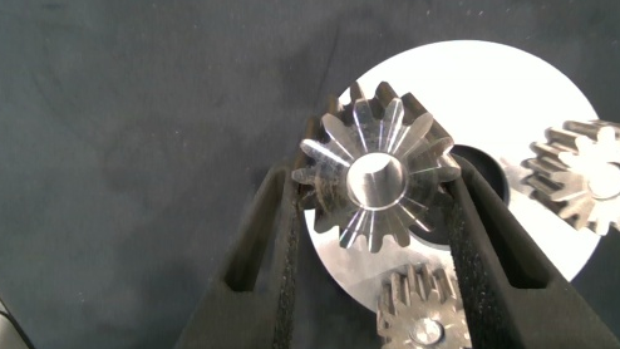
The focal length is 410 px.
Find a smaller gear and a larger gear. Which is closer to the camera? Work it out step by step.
Smaller gear: pixel (423, 333), depth ≈ 17.4 cm
Larger gear: pixel (594, 180), depth ≈ 15.0 cm
Depths: 15.0 < 17.4
Closer: larger gear
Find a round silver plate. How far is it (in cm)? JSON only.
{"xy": [496, 96], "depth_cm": 17.1}
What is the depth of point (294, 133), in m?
0.191
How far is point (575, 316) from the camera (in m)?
0.070
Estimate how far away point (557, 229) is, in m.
0.183
